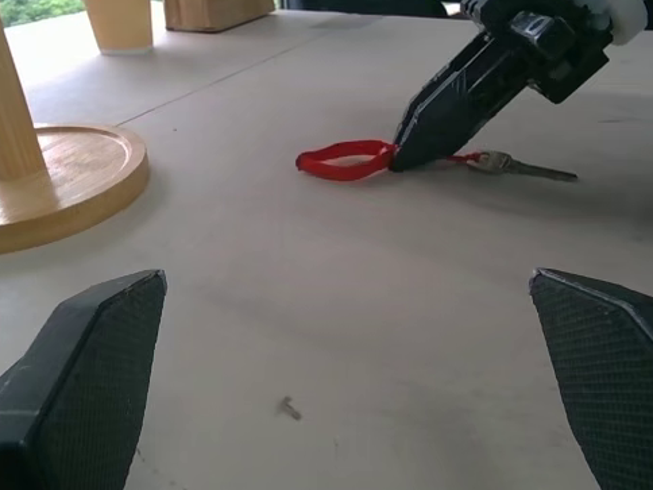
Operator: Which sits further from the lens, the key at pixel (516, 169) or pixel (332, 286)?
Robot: Looks like the key at pixel (516, 169).
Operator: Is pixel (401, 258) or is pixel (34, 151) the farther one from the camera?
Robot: The farther one is pixel (34, 151).
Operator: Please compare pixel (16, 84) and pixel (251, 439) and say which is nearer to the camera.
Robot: I'd say pixel (251, 439).
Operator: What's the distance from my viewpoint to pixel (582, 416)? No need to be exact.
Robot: Maybe 9 cm.
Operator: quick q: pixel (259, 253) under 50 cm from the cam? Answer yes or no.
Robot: Yes
